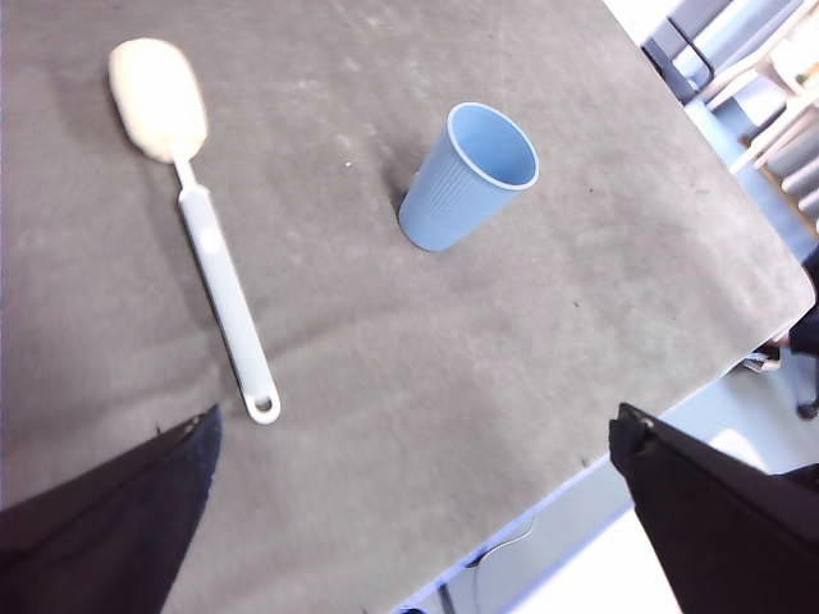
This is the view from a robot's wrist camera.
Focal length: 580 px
The answer for where the ribbed blue plastic cup is vertically in the image relative to the grey handle is up.
The ribbed blue plastic cup, compared to the grey handle, appears on the right side in the image.
